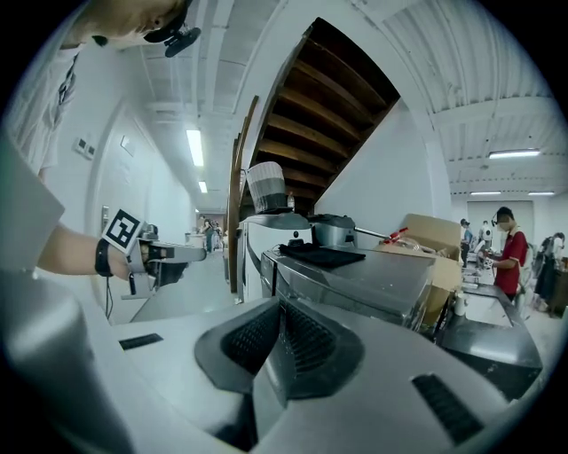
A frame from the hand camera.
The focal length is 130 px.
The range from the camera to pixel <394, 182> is 48.4 in.
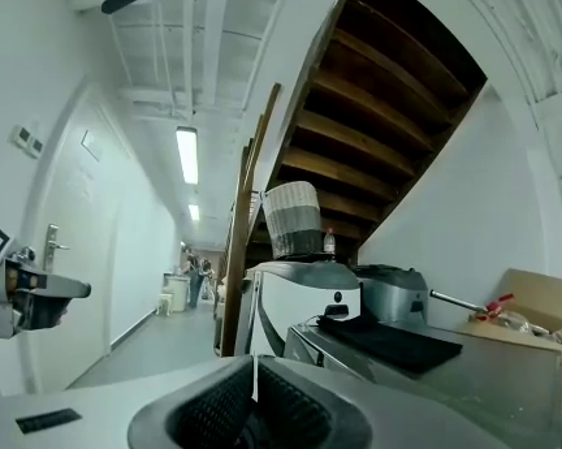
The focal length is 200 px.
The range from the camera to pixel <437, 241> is 55.9 in.
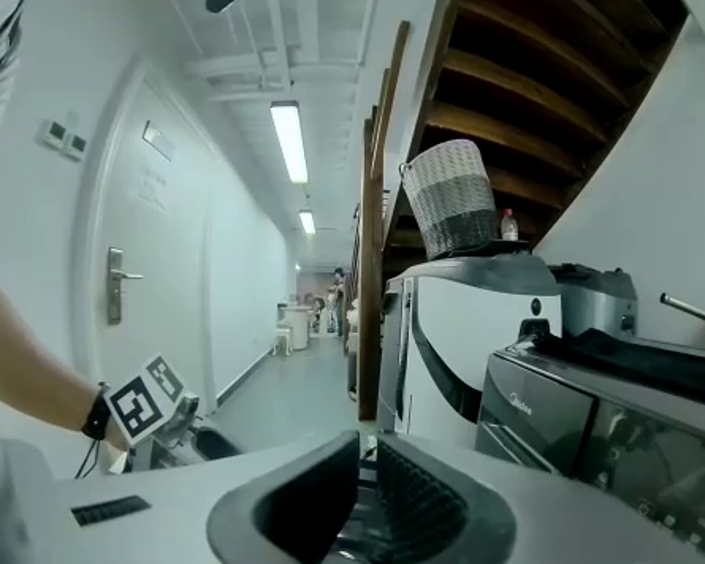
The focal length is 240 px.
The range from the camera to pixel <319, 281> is 148.5 in.
